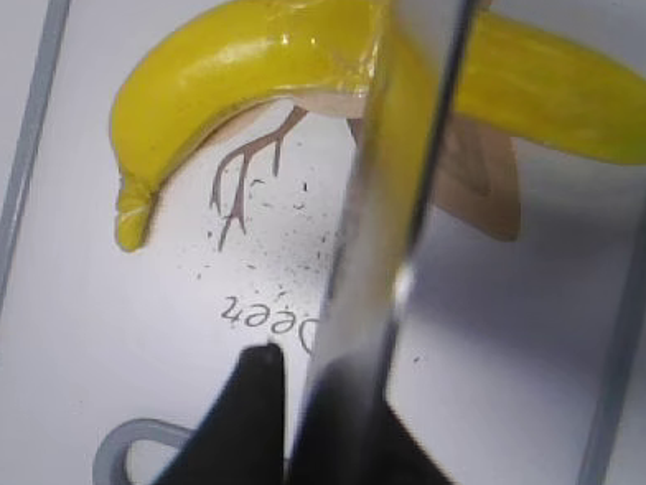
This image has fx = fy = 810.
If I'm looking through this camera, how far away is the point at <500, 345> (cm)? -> 27.6 centimeters
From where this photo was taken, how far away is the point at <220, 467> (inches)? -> 3.5 inches
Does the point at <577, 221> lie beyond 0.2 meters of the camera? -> Yes
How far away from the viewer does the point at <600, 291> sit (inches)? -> 10.7 inches
